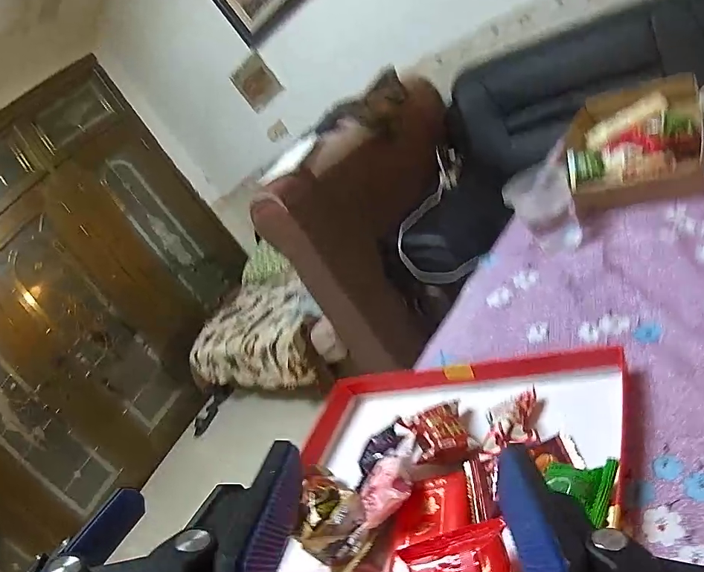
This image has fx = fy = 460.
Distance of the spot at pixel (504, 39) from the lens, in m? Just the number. 1.548
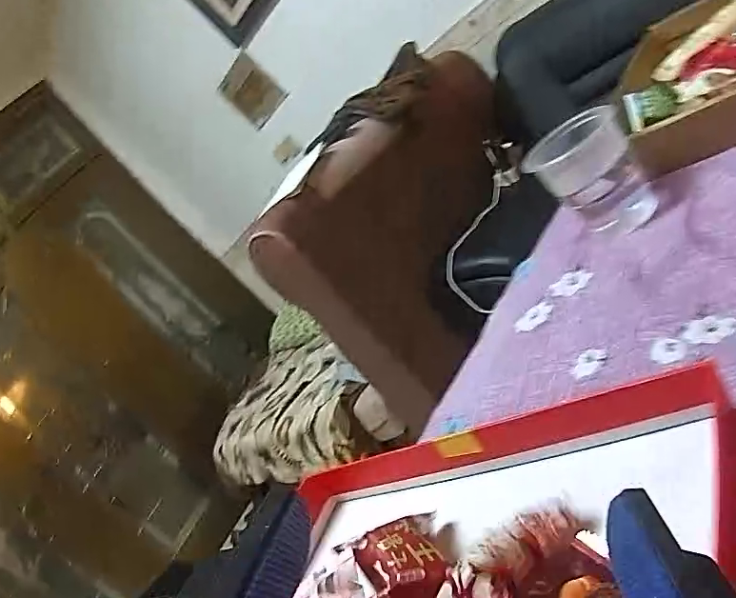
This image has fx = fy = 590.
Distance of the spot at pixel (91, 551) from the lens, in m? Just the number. 2.547
